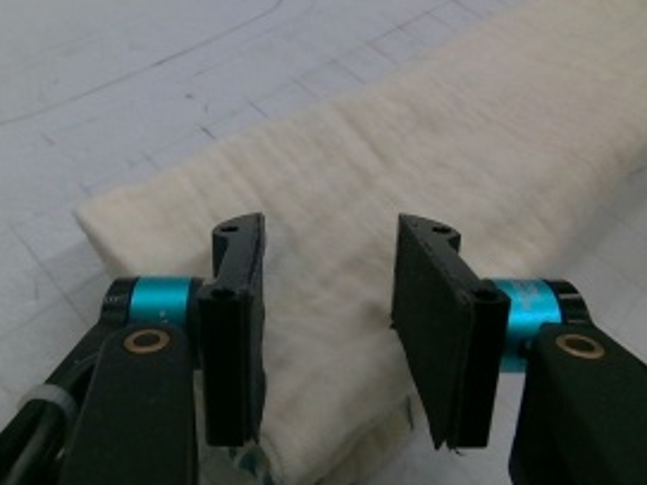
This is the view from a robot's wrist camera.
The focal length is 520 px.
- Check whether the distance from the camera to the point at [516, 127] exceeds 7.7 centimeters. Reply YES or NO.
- YES
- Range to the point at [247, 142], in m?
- 0.141 meters from the camera.
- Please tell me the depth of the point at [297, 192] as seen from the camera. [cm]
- It's about 13.0 centimeters away.
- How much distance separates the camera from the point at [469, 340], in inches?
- Close to 2.8 inches.
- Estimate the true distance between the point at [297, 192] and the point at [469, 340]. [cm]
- approx 6.8 centimeters
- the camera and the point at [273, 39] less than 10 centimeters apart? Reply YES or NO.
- NO
